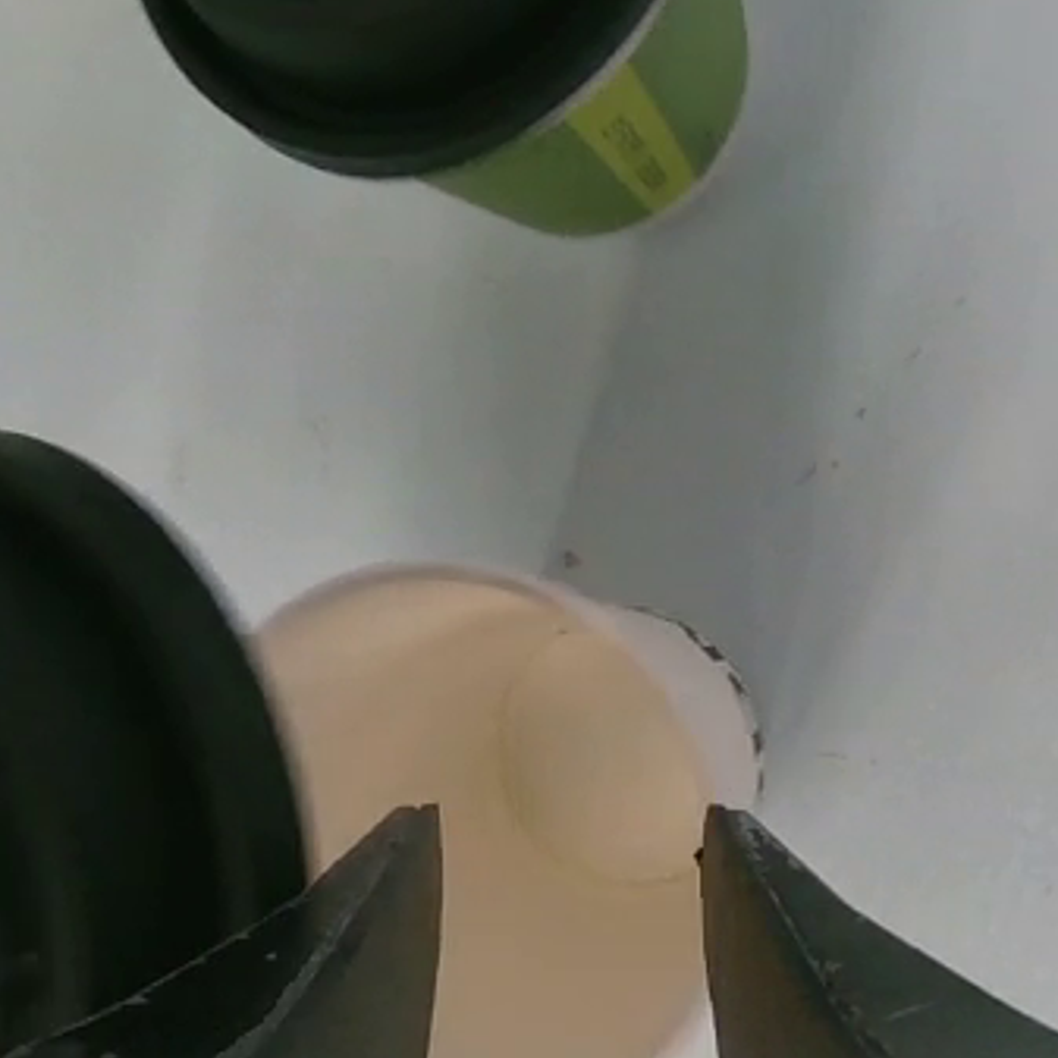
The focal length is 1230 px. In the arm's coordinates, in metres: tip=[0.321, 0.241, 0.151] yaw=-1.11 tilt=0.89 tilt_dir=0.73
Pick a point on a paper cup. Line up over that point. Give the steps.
Paper cup: at (569, 729)
Where the gripper would land: (749, 748)
Offset right in the image ≈ -0.043 m
Offset up in the image ≈ 0.003 m
Image right, in the arm's axes = (cos(yaw), sin(yaw)) = (cos(-1.11), sin(-1.11)) = (0.445, -0.896)
Image up, in the arm's axes = (-sin(yaw), cos(yaw)) = (0.896, 0.445)
Move = offset right × image right + offset up × image up = -0.043 × (0.445, -0.896) + 0.003 × (0.896, 0.445) = (-0.016, 0.040) m
Target = tip + move = (0.321, 0.241) + (-0.016, 0.040) = (0.305, 0.281) m
Distance to move = √((-0.016)² + 0.040²) = 0.043 m
Lined up before moving (within 0.02 m)? 0.043 ≥ 0.02, so no
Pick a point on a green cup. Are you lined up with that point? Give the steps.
Green cup: at (554, 80)
Where the gripper would land: (749, 748)
Offset right in the image ≈ -0.007 m
Offset up in the image ≈ 0.100 m
Image right, in the arm's axes = (cos(yaw), sin(yaw)) = (cos(-1.11), sin(-1.11)) = (0.445, -0.896)
Image up, in the arm's axes = (-sin(yaw), cos(yaw)) = (0.896, 0.445)
Move = offset right × image right + offset up × image up = -0.007 × (0.445, -0.896) + 0.100 × (0.896, 0.445) = (0.086, 0.051) m
Target = tip + move = (0.321, 0.241) + (0.086, 0.051) = (0.407, 0.292) m
Distance to move = √(0.086² + 0.051²) = 0.100 m
Lined up (within 0.02 m)? 0.100 ≥ 0.02, so no
